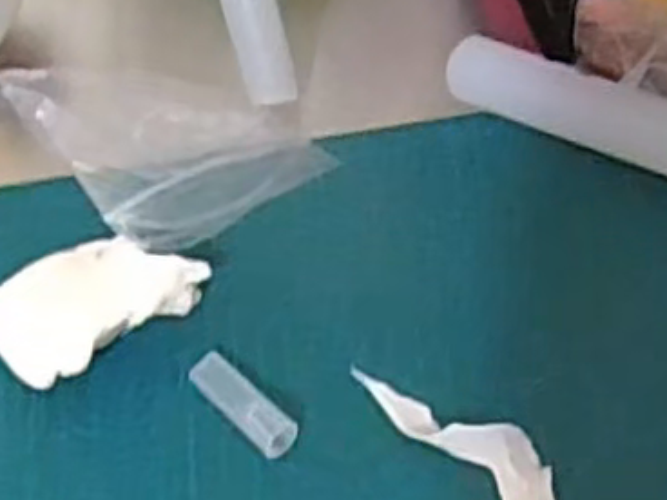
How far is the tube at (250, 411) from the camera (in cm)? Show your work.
Edges: (197, 362), (291, 449)
True size ≈ 4.1 cm
Size in the image = √((291 − 197)² + (449 − 362)²) = 128 px
Focal length ≈ 1140 px
Distance = focal length × true size / size in the image = 1140 × 4.1 / 128 = 36.5 cm
